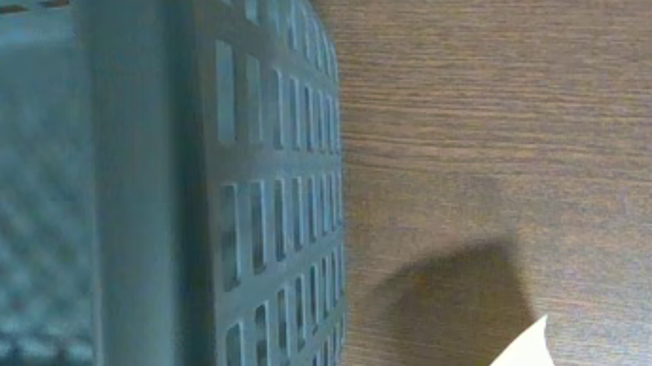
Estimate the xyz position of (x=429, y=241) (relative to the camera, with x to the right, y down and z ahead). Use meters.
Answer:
(0.058, 0.033, 0.352)

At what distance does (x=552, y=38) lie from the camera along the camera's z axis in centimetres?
33.1

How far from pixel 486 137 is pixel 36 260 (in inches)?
11.67

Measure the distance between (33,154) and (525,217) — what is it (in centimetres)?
30.9

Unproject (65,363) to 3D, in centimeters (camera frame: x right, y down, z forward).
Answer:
(-16.8, 11.6, 38.9)

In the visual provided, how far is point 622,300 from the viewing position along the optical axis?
1.070ft

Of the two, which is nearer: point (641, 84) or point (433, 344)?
point (641, 84)

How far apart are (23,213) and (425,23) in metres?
0.285

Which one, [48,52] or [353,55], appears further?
[48,52]

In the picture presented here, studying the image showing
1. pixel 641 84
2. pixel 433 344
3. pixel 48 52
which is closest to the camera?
pixel 641 84

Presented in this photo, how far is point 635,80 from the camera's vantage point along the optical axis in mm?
321

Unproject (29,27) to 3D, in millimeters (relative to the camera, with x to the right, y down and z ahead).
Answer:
(-192, -100, 386)

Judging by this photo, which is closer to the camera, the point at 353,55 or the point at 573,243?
the point at 573,243

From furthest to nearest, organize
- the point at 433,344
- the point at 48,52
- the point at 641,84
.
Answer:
1. the point at 48,52
2. the point at 433,344
3. the point at 641,84

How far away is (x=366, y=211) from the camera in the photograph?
1.183 ft

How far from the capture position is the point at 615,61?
0.324 metres

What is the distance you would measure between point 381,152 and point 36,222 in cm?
23.2

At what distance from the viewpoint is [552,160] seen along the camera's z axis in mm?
333

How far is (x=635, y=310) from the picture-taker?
0.325m

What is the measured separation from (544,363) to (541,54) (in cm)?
16.5

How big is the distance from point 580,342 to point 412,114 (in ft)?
0.498

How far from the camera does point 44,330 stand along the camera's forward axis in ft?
1.305

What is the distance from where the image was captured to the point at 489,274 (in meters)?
0.344
